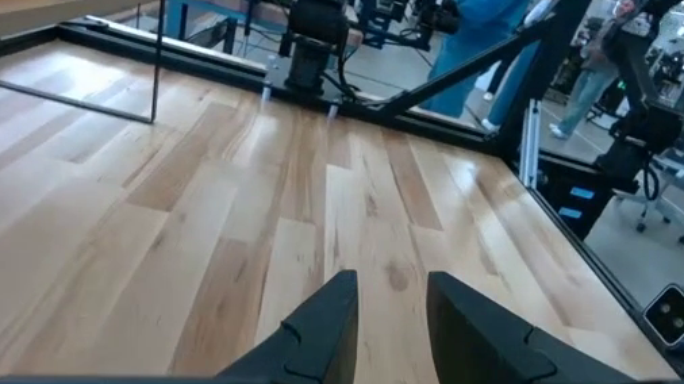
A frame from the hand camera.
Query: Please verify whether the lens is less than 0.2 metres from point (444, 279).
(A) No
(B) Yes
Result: B
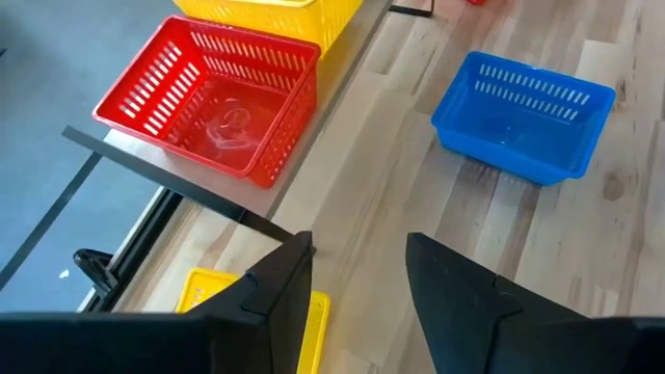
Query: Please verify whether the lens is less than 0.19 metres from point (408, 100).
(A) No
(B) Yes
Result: A
